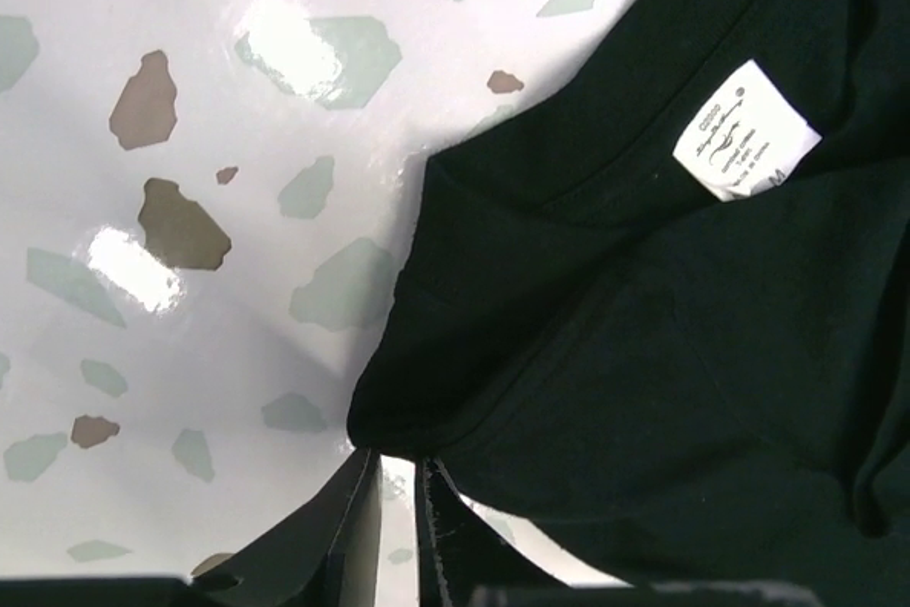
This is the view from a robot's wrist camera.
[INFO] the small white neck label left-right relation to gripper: right
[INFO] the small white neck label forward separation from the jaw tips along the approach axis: 7.0 centimetres
